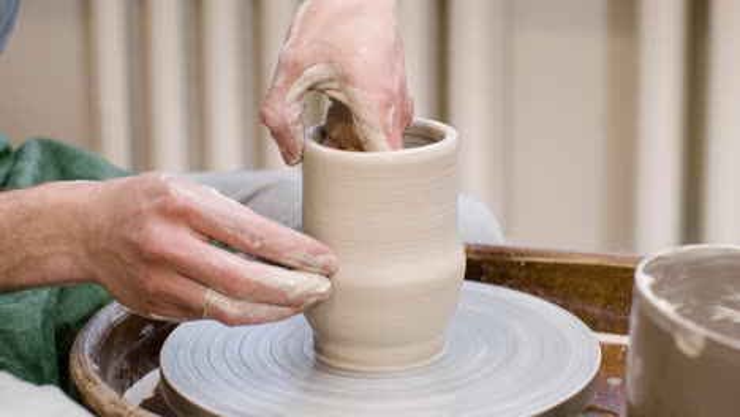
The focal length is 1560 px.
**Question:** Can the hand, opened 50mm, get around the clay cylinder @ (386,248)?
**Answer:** no

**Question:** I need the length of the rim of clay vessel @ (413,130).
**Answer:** 100mm

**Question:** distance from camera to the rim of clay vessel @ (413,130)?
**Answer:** 1071mm

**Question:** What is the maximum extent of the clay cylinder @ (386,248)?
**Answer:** 161mm

